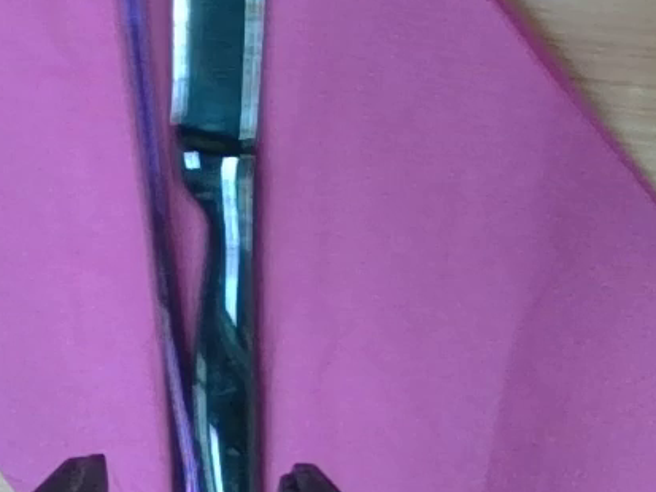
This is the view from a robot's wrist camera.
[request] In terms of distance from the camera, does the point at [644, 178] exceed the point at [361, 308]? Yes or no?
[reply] No.
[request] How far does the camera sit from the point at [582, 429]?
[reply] 21.0 centimetres.
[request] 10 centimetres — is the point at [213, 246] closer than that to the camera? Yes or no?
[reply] No.
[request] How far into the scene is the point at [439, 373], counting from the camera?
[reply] 21.8 centimetres.
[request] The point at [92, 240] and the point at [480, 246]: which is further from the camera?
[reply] The point at [92, 240].
